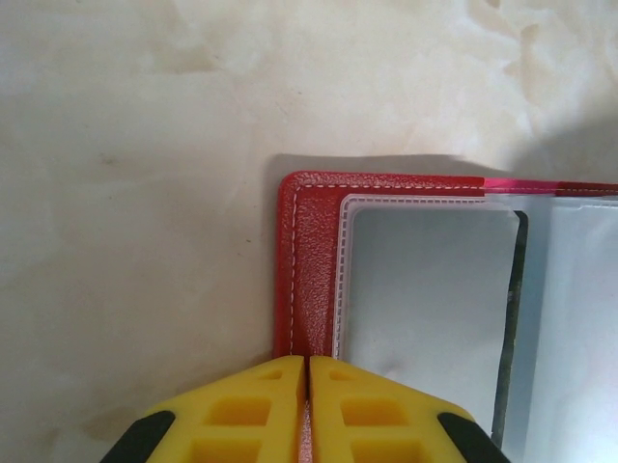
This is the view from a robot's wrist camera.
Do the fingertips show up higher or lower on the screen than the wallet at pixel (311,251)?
In the picture, the fingertips appear lower than the wallet at pixel (311,251).

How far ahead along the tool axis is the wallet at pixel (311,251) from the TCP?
That'd be 0.9 centimeters.

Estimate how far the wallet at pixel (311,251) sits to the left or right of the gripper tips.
Roughly 0.1 centimeters right for the wallet at pixel (311,251).

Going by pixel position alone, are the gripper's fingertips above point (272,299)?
No.

